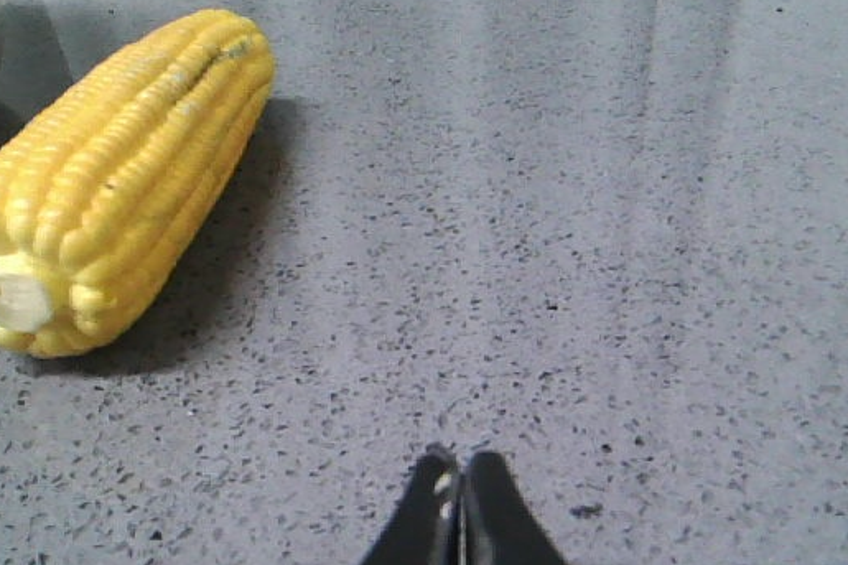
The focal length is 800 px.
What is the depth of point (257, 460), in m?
0.17
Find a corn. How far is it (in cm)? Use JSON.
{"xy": [66, 233], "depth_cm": 17.2}
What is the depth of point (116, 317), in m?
0.18
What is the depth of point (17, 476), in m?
0.17
